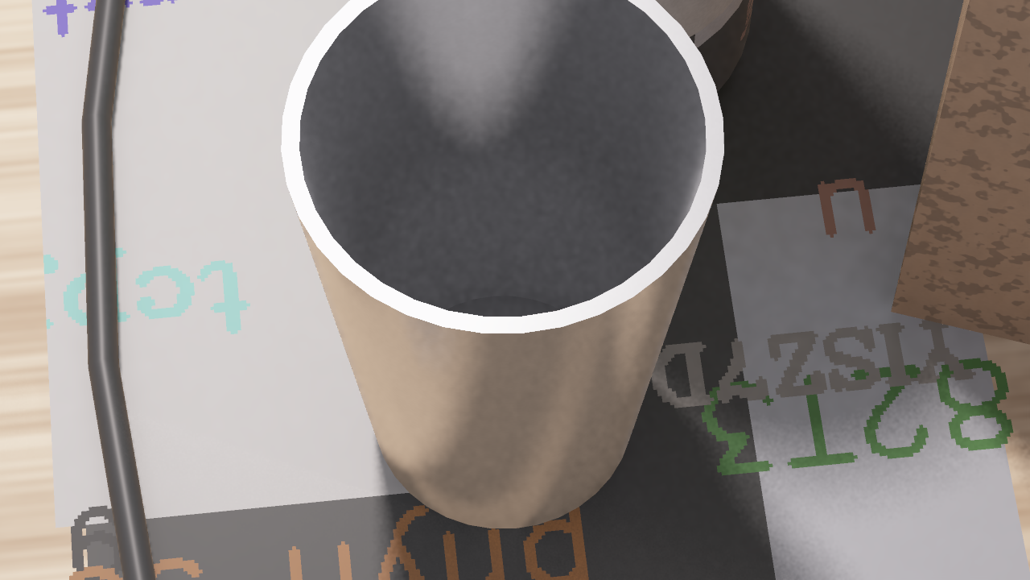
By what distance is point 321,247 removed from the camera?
503mm

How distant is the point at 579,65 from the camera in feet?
1.798

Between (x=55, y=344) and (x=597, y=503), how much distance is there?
114 mm

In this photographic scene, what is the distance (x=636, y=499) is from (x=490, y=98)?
3.57 inches

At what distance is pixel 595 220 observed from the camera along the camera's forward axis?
583 millimetres

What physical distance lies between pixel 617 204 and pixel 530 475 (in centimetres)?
5.3

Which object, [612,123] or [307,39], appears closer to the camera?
[612,123]

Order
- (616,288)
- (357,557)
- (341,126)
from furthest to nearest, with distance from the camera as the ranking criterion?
(357,557)
(341,126)
(616,288)

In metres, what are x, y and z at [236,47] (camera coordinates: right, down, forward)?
(-0.059, -0.051, 0.648)

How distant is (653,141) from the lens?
1.793ft

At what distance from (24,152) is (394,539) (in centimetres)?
11.6

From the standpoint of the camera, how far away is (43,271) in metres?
0.624

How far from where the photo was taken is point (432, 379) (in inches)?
20.64

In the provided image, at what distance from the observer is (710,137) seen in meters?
0.513

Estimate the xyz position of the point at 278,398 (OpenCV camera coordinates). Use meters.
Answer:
(-0.047, 0.022, 0.612)

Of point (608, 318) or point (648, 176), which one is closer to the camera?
point (608, 318)

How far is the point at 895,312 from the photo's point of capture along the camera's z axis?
62.1 centimetres
